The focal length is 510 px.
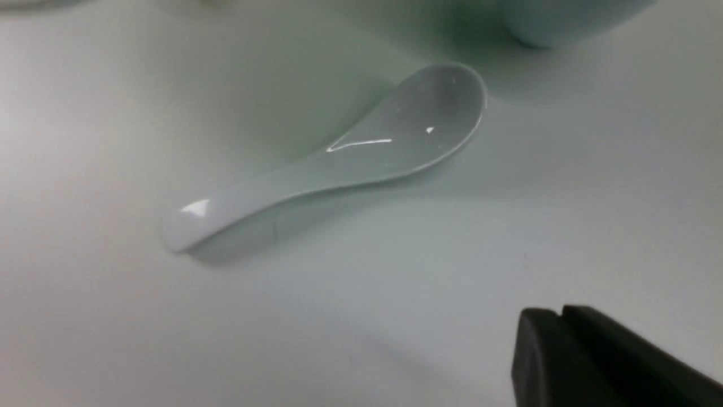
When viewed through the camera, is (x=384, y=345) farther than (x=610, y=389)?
Yes

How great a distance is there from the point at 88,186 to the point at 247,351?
0.103 metres

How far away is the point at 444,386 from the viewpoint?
21.9cm

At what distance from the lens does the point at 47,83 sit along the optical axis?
0.240 metres

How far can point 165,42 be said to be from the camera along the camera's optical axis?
243mm

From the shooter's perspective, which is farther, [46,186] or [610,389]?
[46,186]

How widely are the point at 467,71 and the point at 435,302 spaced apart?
0.342 feet

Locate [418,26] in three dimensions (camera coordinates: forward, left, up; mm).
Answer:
(245, -22, 89)

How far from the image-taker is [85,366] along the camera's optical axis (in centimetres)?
21.9

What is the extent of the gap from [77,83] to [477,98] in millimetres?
185

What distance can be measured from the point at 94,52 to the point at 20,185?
0.230 feet

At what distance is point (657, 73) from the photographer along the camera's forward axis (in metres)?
0.241

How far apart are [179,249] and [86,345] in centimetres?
5.5

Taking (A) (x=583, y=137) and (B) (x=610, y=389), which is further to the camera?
(A) (x=583, y=137)

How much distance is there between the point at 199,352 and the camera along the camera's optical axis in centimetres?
22.0

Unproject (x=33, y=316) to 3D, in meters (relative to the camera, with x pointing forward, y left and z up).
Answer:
(0.222, 0.147, -0.045)

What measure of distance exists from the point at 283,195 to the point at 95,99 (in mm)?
99

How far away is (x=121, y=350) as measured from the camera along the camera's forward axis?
0.220 meters

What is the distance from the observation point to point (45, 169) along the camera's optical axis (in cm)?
23.3

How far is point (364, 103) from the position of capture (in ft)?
0.783

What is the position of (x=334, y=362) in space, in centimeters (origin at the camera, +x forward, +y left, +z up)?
(22.0, 1.6, -6.4)
